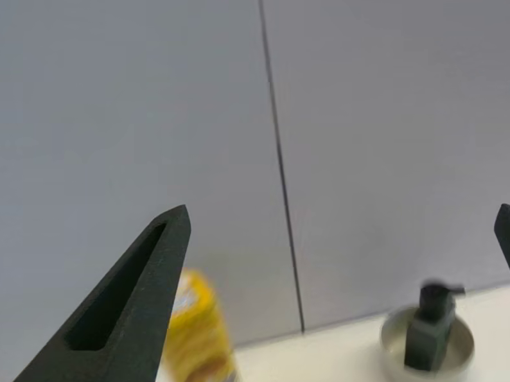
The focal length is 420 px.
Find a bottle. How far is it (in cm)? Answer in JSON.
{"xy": [430, 329], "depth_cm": 46.0}
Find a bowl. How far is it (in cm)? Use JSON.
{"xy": [428, 378], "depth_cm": 48.4}
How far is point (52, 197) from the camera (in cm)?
40.6
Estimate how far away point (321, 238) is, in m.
0.518
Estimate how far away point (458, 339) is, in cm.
52.3
